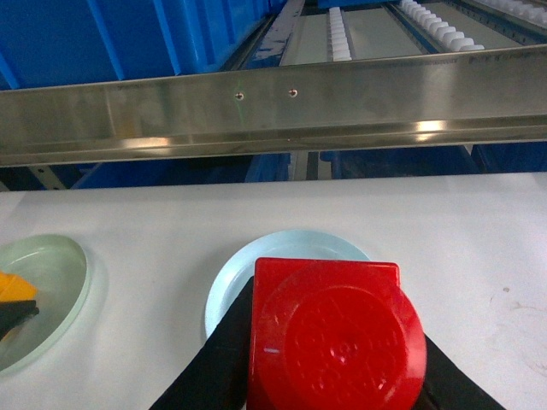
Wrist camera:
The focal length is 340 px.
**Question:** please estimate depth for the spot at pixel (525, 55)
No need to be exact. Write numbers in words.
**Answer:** thirty-one centimetres

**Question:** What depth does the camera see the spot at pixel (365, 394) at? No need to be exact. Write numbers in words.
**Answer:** six centimetres

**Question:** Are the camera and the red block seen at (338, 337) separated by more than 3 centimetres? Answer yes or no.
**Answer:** yes

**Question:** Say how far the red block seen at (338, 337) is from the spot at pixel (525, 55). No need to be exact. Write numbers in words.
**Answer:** thirty-seven centimetres

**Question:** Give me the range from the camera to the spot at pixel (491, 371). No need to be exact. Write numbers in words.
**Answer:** thirty centimetres

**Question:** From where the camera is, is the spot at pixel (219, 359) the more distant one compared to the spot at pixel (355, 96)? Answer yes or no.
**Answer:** no

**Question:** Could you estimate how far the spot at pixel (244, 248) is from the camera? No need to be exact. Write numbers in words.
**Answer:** forty centimetres

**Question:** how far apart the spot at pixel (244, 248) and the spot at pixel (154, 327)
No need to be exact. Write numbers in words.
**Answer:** thirteen centimetres

